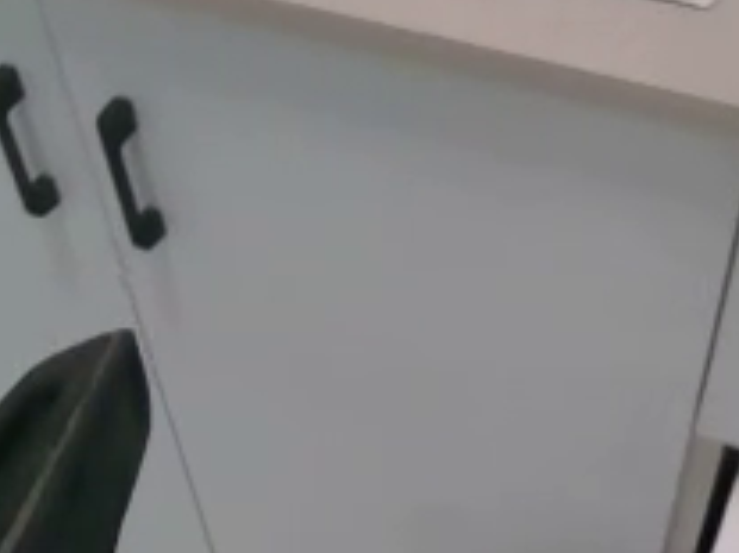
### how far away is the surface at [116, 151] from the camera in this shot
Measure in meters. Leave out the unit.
0.685

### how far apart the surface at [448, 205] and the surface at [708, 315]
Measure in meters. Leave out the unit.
0.149

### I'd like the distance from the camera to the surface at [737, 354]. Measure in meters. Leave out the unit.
0.606

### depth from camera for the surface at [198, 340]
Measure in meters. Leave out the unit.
0.809

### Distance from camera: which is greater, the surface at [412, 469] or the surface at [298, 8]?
surface at [412, 469]

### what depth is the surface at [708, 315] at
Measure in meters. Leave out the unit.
0.597

